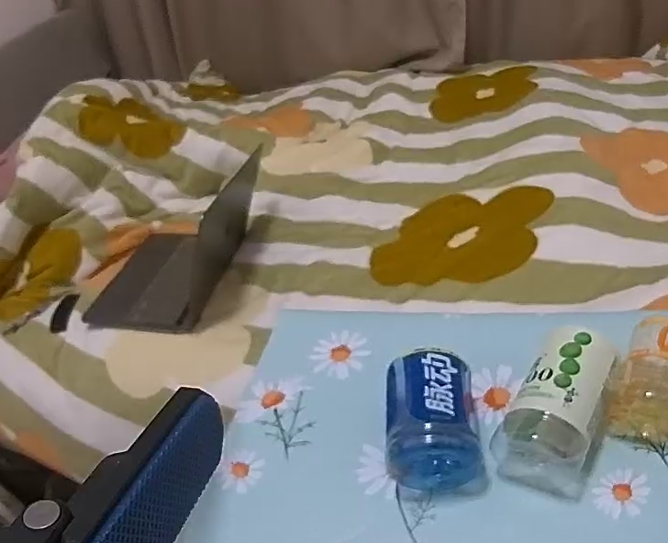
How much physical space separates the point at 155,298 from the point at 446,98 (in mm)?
828

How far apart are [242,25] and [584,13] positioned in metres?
1.023

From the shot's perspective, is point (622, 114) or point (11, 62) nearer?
point (622, 114)

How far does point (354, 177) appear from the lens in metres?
1.105

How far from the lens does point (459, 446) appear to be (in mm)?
349

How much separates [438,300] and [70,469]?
2.253ft

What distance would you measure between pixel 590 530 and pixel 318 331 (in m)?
0.303

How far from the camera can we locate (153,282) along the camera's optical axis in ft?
3.215

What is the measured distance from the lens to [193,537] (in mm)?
391

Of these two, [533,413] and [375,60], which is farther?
[375,60]

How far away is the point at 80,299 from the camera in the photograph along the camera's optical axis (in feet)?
3.247

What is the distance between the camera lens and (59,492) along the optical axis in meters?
1.054

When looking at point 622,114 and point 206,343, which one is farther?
point 622,114

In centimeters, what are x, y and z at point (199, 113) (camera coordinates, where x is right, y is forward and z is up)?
(-37.2, 144.5, 40.8)

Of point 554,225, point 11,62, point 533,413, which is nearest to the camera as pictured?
point 533,413

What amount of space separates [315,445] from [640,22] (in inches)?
61.91

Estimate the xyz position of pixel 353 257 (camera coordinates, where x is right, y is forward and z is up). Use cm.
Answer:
(3.2, 92.1, 2.3)

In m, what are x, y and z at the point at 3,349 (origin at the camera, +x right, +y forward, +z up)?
(-0.630, 0.924, -0.151)

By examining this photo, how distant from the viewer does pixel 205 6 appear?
5.232 feet

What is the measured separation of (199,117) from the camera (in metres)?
1.426

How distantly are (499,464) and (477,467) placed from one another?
0.020 meters

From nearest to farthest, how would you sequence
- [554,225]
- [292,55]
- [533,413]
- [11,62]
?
[533,413]
[554,225]
[11,62]
[292,55]

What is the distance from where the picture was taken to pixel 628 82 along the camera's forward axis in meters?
1.204
